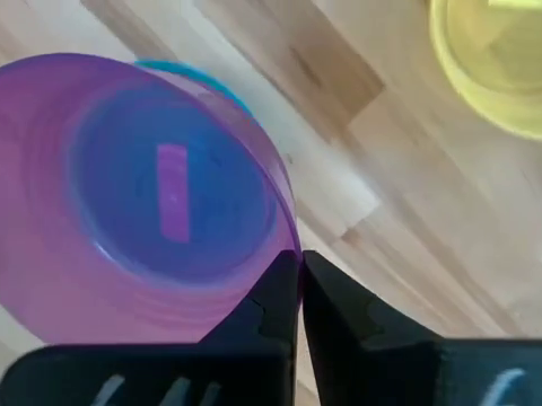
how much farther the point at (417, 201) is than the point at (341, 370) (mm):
150
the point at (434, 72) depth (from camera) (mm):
192
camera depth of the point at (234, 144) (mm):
131
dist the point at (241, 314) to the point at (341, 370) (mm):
21
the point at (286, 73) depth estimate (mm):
201
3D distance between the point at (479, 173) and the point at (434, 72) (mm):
62
